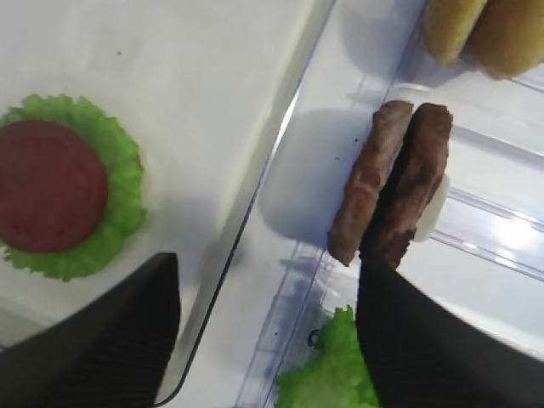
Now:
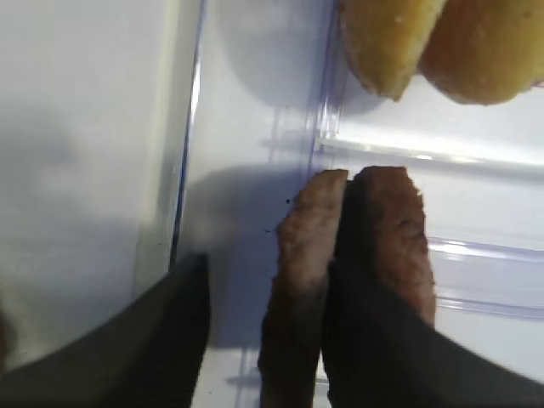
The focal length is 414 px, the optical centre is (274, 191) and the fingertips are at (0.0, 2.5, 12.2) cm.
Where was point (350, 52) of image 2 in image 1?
[427, 27]
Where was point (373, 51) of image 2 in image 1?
[443, 20]
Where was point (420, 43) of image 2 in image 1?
[472, 19]
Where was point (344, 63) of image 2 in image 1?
[422, 46]
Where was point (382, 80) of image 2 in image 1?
[444, 42]
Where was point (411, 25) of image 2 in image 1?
[467, 7]
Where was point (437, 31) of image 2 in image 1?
[483, 16]
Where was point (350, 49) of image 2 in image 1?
[427, 24]
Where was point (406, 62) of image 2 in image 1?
[461, 31]
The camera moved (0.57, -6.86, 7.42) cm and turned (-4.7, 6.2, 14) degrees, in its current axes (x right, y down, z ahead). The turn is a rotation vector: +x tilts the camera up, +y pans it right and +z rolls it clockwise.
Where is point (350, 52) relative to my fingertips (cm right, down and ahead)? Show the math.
Match in image 1: (427, 27)
Lens distortion: small
With the camera's turn undone = (427, 27) rotated by (4.7, -6.2, -14) degrees = (335, -36)
Parallax in y = -36 - 52 = -88 px
Pixels from centre = -36 - 191 = -227 px
Depth = (focal length · move down - pixels from centre · move ahead) / parallax = (414 · (-6.86) - (-227) · 7.42) / (-88) = (-2840.04 - (-1684.34)) / (-88) = -1155.7 / (-88) = 13.1 cm
Right of the camera = (x - centre x) · depth / focal length = (350 - 274) · 13.1 / 414 = 2.4 cm
Down from the camera = (y - centre y) · depth / focal length = (52 - 191) · 13.1 / 414 = -4.4 cm
Offset = (right, down, depth) - fingertips = (2.4, -4.4, 13.1) - (0.0, 2.5, 12.2) = (2.4, -6.9, 0.9) cm
Would closing now pinch that exact spot? no
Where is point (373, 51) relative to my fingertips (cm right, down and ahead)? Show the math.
Match in image 1: (443, 20)
Lens distortion: small
With the camera's turn undone = (443, 20) rotated by (4.7, -6.2, -14) degrees = (349, -46)
Parallax in y = -46 - 51 = -97 px
Pixels from centre = -46 - 191 = -237 px
Depth = (focal length · move down - pixels from centre · move ahead) / parallax = (414 · (-6.86) - (-237) · 7.42) / (-97) = (-2840.04 - (-1758.54)) / (-97) = -1081.5 / (-97) = 11.1 cm
Right of the camera = (x - centre x) · depth / focal length = (373 - 274) · 11.1 / 414 = 2.7 cm
Down from the camera = (y - centre y) · depth / focal length = (51 - 191) · 11.1 / 414 = -3.8 cm
Offset = (right, down, depth) - fingertips = (2.7, -3.8, 11.1) - (0.0, 2.5, 12.2) = (2.7, -6.3, -1.1) cm
Would closing now pinch that exact spot? no
